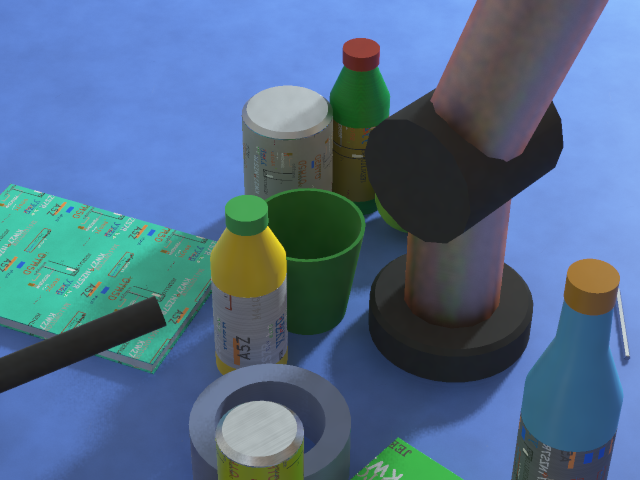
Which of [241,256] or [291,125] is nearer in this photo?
[241,256]

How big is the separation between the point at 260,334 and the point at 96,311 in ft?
0.499

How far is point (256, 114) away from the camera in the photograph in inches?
45.06

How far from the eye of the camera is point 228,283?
1005 mm

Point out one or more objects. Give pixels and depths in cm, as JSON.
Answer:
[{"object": "can", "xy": [287, 141], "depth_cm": 112.7}]

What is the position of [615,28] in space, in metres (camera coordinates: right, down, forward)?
(0.302, -0.216, 1.457)

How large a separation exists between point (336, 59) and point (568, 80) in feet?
0.746

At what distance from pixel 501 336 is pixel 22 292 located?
14.86 inches

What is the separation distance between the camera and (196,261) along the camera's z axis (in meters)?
1.157

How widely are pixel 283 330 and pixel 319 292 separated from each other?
42 mm

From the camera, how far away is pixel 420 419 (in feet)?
3.413

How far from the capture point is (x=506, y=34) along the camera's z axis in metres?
0.872

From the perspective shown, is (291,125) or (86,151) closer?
(291,125)

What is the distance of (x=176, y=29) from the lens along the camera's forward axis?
1451mm

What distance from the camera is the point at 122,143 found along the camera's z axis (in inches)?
51.17

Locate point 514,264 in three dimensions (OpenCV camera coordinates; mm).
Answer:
(160, 20, 1174)

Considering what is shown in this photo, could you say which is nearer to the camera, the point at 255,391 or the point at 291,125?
the point at 255,391

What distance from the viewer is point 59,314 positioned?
110.8 centimetres
